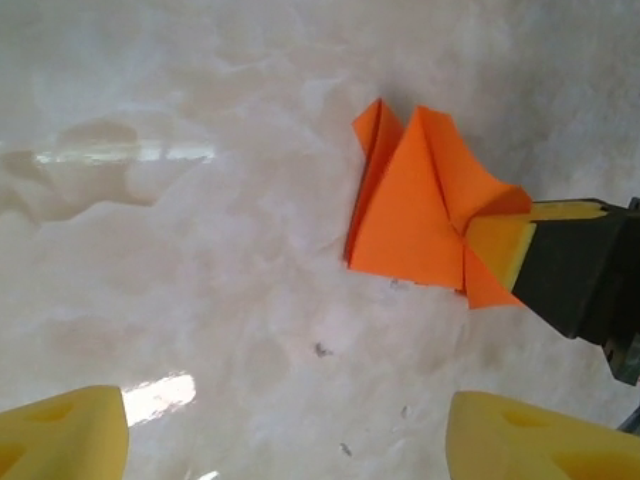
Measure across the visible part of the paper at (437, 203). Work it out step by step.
Real size ≈ 8.3 cm
Edge pixels: (428, 285), (448, 116)
Size in the image = √((448 - 428)² + (285 - 116)²) = 170 px
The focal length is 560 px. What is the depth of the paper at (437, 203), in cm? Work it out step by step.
Distance from the camera = focal length × real size / size in the image = 560 × 8.3 / 170 = 27.3 cm
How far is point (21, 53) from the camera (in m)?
0.145
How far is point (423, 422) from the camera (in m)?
0.301
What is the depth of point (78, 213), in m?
0.160
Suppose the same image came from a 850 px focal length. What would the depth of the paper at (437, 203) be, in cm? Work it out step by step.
Distance from the camera = focal length × real size / size in the image = 850 × 8.3 / 170 = 41.5 cm
